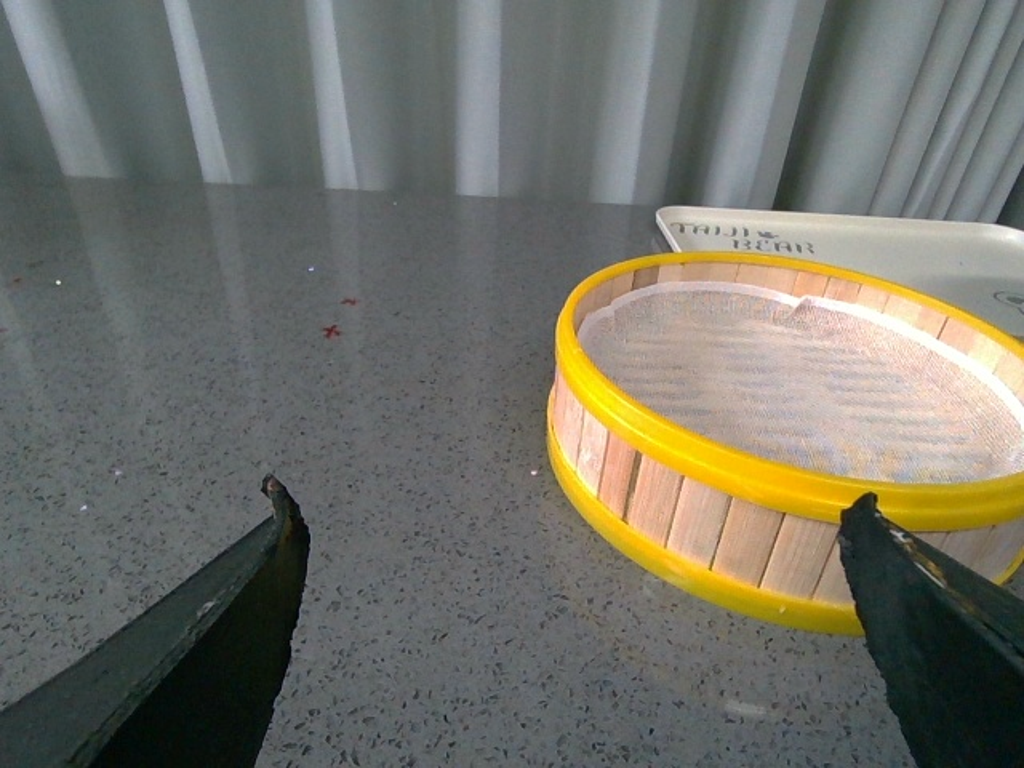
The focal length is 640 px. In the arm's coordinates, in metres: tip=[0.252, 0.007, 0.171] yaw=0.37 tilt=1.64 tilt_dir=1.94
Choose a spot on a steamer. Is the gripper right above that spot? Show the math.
Steamer: pixel (794, 424)
Going straight down, the gripper lands: below the picture
Offset right in the picture ≈ 0.128 m
Offset up in the picture ≈ 0.177 m
Picture right, in the arm's axes = (cos(yaw), sin(yaw)) = (cos(0.37), sin(0.37)) = (0.932, 0.362)
Picture up, in the arm's axes = (-sin(yaw), cos(yaw)) = (-0.362, 0.932)
Move = offset right · picture right + offset up · picture up = 0.128 · (0.932, 0.362) + 0.177 · (-0.362, 0.932) = (0.055, 0.211) m
New position = tip + move = (0.252, 0.007) + (0.055, 0.211) = (0.307, 0.218) m
Distance to move = √(0.055² + 0.211²) = 0.218 m
Lined up (within 0.02 m)? 0.218 ≥ 0.02, so no
